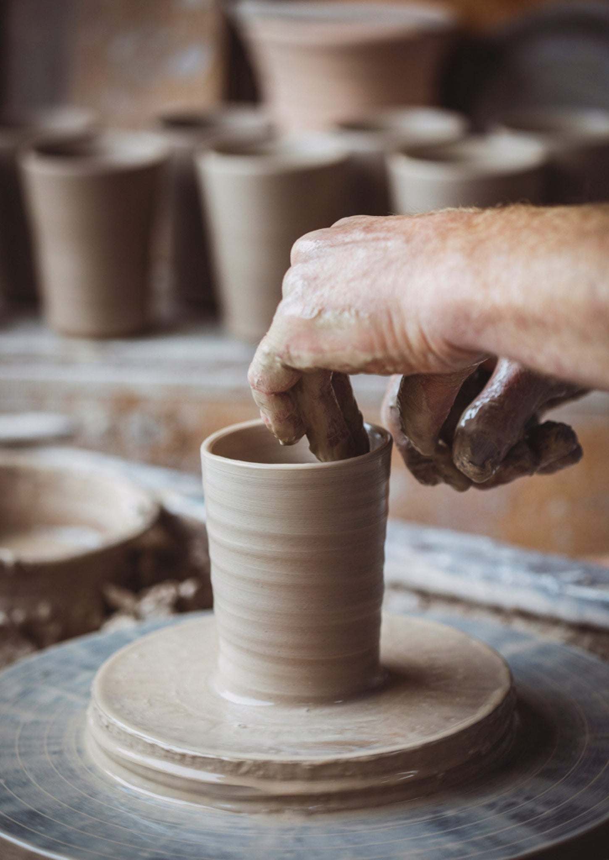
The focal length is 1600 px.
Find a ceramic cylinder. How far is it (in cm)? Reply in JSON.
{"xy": [295, 565], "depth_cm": 73.5}
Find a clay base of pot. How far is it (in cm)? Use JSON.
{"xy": [300, 743], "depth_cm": 71.9}
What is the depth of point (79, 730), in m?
0.788
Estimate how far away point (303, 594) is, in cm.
73.9
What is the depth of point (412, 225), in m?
0.679
